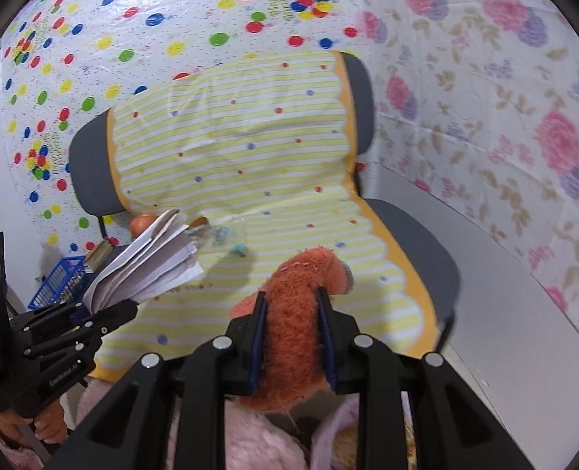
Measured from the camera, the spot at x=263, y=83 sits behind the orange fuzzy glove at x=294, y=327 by 33cm.
